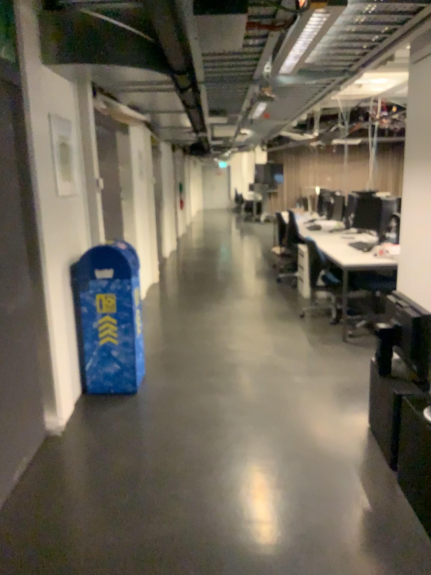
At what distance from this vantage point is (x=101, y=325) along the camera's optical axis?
3396mm

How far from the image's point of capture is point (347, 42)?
8.10ft

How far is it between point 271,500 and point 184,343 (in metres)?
2.32

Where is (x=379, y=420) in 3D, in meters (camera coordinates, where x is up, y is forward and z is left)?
(-0.76, 2.66, -0.90)

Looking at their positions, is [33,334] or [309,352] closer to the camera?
[33,334]

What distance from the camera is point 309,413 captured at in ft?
10.3

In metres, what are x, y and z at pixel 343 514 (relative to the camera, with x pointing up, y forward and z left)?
(-1.05, 2.19, -0.58)

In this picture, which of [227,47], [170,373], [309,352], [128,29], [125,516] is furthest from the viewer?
[309,352]

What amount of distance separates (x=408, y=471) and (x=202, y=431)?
118 cm

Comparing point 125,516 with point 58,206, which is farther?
point 58,206

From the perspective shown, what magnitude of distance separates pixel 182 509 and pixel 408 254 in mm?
2345

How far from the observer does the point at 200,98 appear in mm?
3842

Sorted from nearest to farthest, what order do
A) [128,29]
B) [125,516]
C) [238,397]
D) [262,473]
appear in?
1. [125,516]
2. [262,473]
3. [128,29]
4. [238,397]

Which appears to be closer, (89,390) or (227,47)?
(227,47)

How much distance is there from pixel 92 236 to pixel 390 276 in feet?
8.69

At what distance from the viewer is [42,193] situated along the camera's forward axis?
2.78 meters

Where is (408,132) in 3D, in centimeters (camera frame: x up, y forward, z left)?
(92, 299, -120)

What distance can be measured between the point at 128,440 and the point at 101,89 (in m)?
2.58

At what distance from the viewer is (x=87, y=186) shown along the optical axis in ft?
12.3

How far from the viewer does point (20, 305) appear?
2.56 m

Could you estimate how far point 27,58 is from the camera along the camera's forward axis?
261cm

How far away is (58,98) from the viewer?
3.10 meters

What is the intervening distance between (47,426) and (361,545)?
6.16ft
